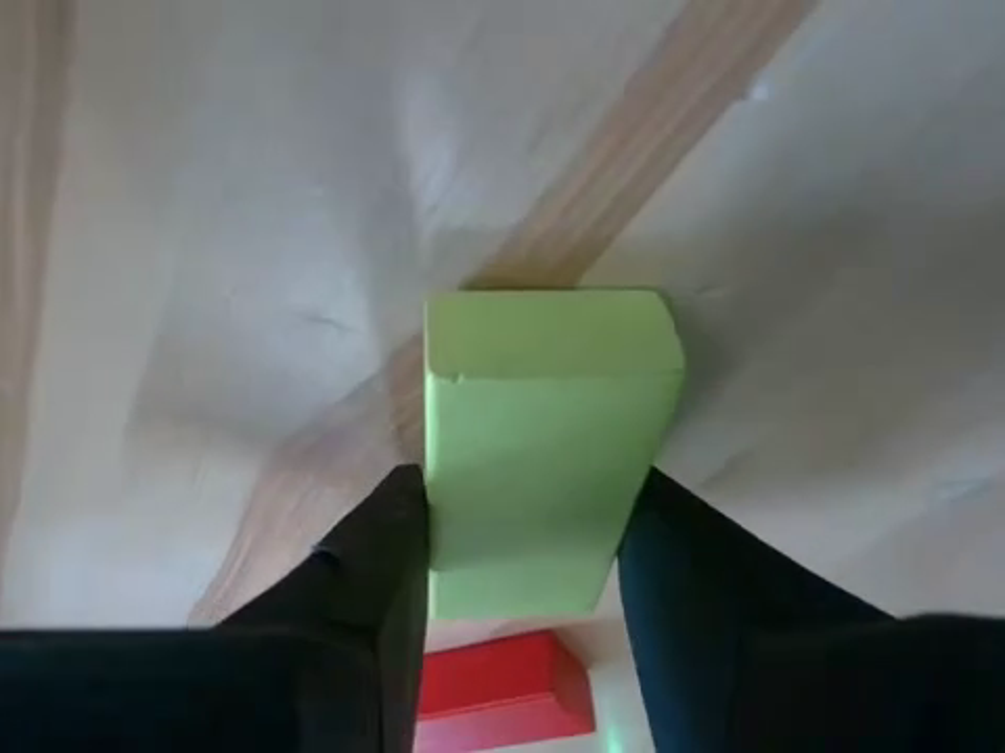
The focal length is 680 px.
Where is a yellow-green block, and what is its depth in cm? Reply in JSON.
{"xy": [551, 362], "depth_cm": 7.7}
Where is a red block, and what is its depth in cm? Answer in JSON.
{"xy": [505, 689], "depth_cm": 15.3}
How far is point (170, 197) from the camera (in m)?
0.074
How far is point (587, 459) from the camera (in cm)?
8.6
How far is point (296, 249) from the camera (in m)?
0.079
